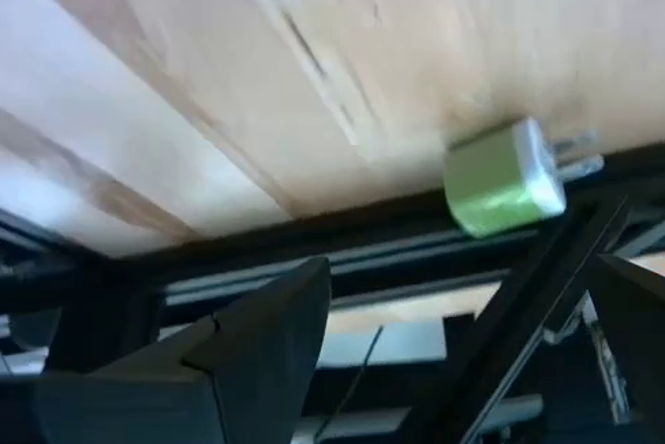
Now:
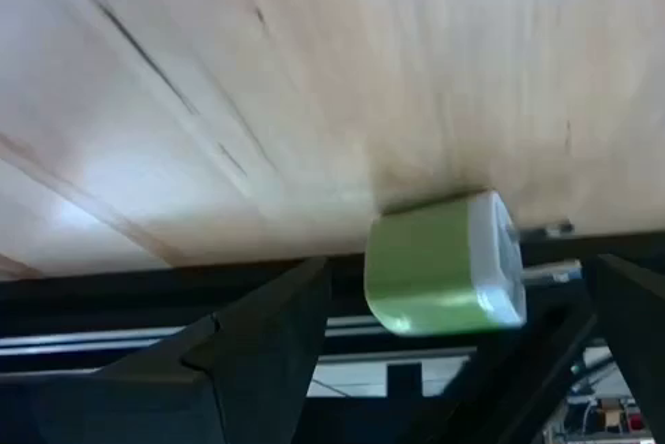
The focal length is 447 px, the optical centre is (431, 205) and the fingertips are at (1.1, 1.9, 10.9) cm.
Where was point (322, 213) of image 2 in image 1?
[407, 155]
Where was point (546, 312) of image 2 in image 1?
[581, 208]
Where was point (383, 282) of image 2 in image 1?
[459, 193]
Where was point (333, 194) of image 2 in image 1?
[415, 137]
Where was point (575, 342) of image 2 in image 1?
[604, 230]
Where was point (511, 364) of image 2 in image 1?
[555, 251]
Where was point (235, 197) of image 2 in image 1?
[347, 147]
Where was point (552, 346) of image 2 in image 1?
[584, 236]
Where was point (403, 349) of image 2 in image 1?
[476, 262]
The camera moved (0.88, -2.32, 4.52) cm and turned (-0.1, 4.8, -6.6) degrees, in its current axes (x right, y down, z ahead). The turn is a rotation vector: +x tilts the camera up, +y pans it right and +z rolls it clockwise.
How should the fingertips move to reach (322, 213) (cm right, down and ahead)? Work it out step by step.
Match in image 1: (407, 155)
Lens distortion: small
Without the rotation = (407, 155) rotated by (0.1, -4.8, 6.6) degrees = (375, 149)
Disparity in y = 149 − 213 = -64 px
Pixels from centre = 149 − 205 = -56 px
Depth = (focal length × move down − pixels from centre × move ahead) / disparity = (447 × (-2.32) − (-56) × 4.52) / (-64) = (-1037.04 − (-253.12)) / (-64) = -783.92 / (-64) = 12.2 cm
Right of the camera = (x − centre x) × depth / focal length = (322 − 431) × 12.2 / 447 = -3.0 cm
Down from the camera = (y − centre y) × depth / focal length = (213 − 205) × 12.2 / 447 = 0.2 cm
From the fingertips = (right, down, depth) − fingertips = (-3.0, 0.2, 12.2) − (1.1, 1.9, 10.9) = (-4.1, -1.7, 1.3) cm
Is that point where the fingertips would close? no
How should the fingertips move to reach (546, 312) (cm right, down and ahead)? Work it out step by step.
Match in image 1: (581, 208)
Lens distortion: small
Without the rotation = (581, 208) rotated by (0.1, -4.8, 6.6) degrees = (539, 222)
Disparity in y = 222 − 312 = -90 px
Pixels from centre = 222 − 205 = 17 px
Depth = (focal length × move down − pixels from centre × move ahead) / disparity = (447 × (-2.32) − 17 × 4.52) / (-90) = (-1037.04 − 76.84) / (-90) = -1113.88 / (-90) = 12.4 cm
Right of the camera = (x − centre x) × depth / focal length = (546 − 431) × 12.4 / 447 = 3.2 cm
Down from the camera = (y − centre y) × depth / focal length = (312 − 205) × 12.4 / 447 = 3.0 cm
From the fingertips = (right, down, depth) − fingertips = (3.2, 3.0, 12.4) − (1.1, 1.9, 10.9) = (2.1, 1.1, 1.5) cm
Is that point where the fingertips would close? maybe
